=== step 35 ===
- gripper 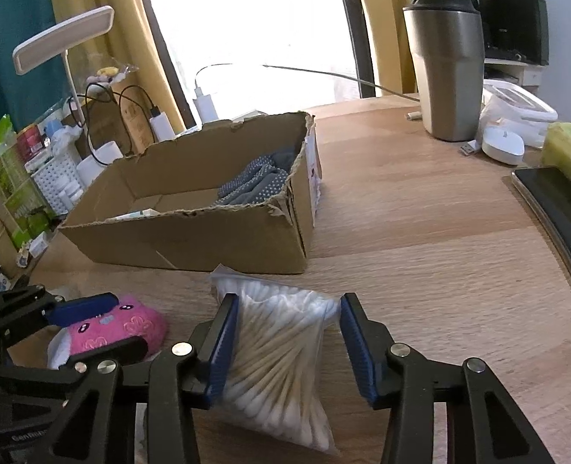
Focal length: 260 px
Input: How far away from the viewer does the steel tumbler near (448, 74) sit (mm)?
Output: 193
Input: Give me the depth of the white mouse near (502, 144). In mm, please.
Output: 188
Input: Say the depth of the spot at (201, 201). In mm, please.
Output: 274
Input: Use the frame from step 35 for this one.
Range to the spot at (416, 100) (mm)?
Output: 356
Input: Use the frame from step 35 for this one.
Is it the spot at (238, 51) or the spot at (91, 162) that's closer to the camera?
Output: spot at (91, 162)
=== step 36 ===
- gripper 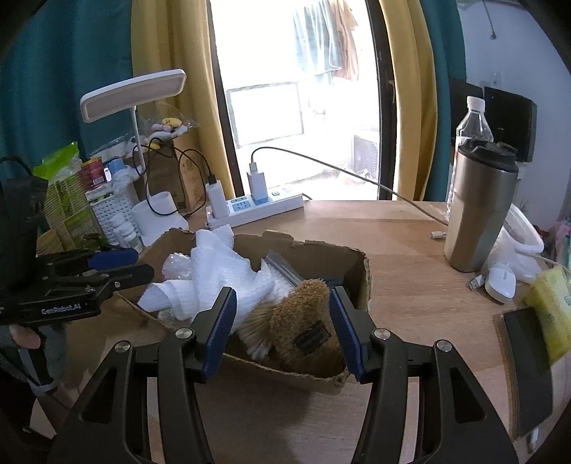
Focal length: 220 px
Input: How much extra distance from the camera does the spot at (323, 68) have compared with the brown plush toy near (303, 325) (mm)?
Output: 1073
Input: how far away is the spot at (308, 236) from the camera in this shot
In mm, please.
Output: 350
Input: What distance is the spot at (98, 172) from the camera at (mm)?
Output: 332
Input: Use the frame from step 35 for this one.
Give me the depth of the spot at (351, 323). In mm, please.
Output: 96
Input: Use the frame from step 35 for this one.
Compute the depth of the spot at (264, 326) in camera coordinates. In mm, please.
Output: 111
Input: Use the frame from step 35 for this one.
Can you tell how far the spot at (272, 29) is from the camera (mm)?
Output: 1347
